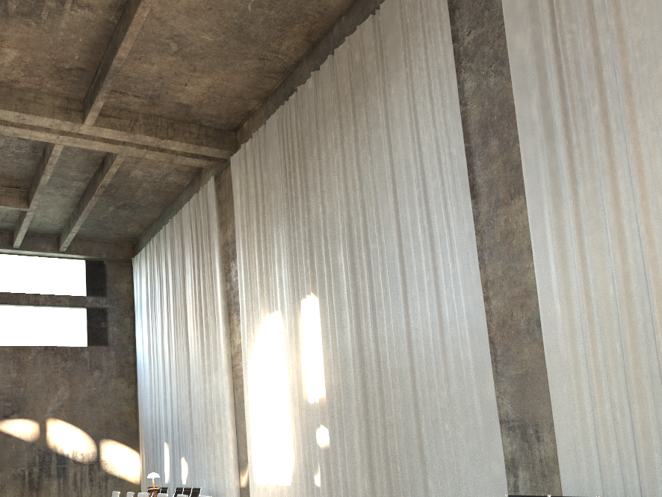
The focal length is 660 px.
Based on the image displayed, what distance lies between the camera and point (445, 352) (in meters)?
9.29

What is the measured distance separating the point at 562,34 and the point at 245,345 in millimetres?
9549

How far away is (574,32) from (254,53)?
7286 mm

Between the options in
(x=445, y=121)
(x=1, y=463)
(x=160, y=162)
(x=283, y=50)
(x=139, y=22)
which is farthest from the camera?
(x=1, y=463)

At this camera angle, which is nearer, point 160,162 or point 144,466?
point 160,162

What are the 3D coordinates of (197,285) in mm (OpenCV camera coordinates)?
(-3602, 994, 17767)

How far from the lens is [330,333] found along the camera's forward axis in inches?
468

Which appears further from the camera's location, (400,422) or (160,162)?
(160,162)

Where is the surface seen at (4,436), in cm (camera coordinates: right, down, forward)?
(-1036, 591, 2018)

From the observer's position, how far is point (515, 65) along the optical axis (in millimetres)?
8795

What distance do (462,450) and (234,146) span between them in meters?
10.3

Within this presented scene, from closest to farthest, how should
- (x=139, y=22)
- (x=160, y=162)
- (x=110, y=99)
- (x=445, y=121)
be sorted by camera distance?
(x=445, y=121)
(x=139, y=22)
(x=110, y=99)
(x=160, y=162)

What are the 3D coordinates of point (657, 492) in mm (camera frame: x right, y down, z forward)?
(3336, 2472, 6437)

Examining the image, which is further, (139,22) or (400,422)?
(139,22)

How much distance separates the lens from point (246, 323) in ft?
49.2

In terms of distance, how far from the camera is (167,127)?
1582 centimetres

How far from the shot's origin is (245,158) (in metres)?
15.7

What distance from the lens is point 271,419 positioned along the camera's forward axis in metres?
13.7

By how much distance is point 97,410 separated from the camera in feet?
71.8

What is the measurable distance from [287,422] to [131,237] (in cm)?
1270

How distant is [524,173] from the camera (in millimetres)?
8449

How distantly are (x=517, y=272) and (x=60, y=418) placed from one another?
17817mm

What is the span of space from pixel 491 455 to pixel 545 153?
387 cm
